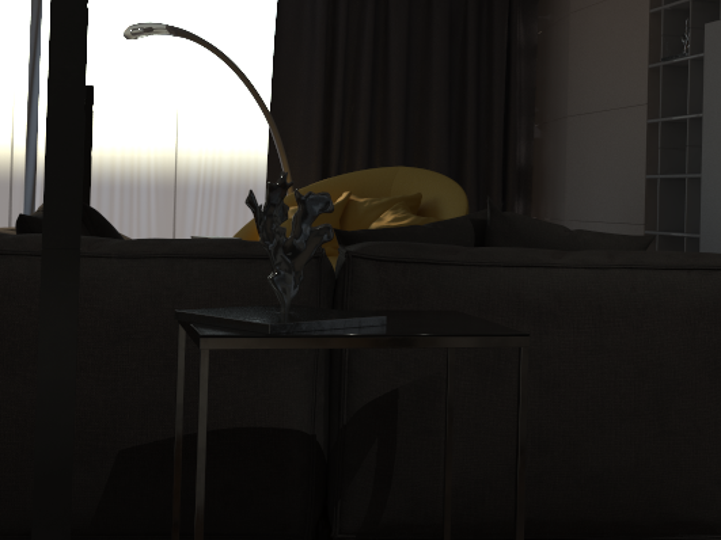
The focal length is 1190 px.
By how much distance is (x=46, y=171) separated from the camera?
7.65 ft

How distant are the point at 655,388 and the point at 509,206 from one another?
20.4ft

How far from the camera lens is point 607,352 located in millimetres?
2759

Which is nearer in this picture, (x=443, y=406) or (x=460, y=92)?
(x=443, y=406)

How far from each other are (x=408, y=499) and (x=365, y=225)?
411 centimetres

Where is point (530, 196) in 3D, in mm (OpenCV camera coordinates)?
(1291, -562, 9016)

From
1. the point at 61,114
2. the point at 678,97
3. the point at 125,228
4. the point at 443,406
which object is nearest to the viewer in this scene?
the point at 61,114

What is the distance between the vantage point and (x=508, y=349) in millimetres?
2746

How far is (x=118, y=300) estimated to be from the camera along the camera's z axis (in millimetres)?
2706

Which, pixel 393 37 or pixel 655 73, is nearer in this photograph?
pixel 655 73

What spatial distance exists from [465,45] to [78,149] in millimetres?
6696

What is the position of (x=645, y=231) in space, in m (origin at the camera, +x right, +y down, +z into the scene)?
(1.64, -0.22, 6.80)

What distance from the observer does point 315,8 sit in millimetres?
8316

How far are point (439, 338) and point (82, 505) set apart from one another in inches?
40.1

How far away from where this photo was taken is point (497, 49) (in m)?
8.73

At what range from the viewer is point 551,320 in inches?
109

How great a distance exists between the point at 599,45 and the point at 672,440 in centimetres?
503

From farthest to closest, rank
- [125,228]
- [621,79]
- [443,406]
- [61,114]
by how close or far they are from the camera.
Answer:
[125,228] → [621,79] → [443,406] → [61,114]

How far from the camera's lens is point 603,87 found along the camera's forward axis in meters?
7.35

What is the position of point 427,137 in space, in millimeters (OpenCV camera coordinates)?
(489, -972, 8705)

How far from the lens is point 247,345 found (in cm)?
208

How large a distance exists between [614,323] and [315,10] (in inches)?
234

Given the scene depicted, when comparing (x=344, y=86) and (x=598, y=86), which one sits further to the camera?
(x=344, y=86)
